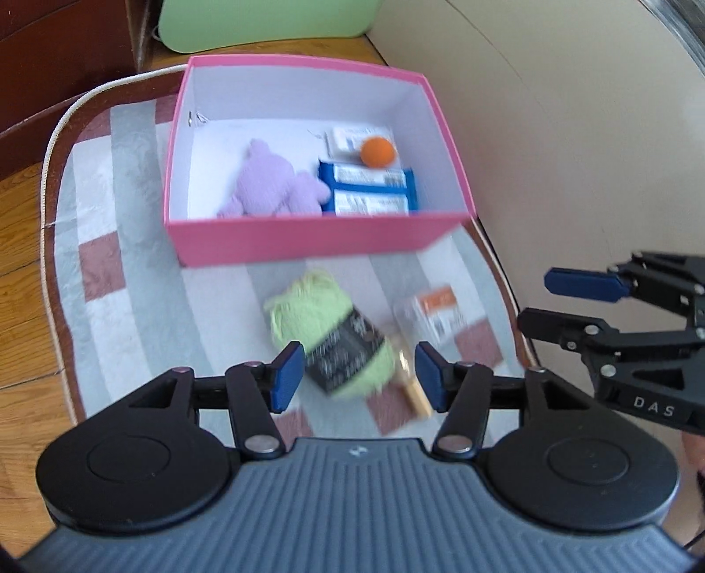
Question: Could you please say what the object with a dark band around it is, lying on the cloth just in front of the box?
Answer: A ball of green yarn.

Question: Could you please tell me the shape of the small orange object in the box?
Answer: The small orange object looks round, like a ball.

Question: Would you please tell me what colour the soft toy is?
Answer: The soft toy is light purple.

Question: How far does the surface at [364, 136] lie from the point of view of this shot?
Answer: About 15.1 inches

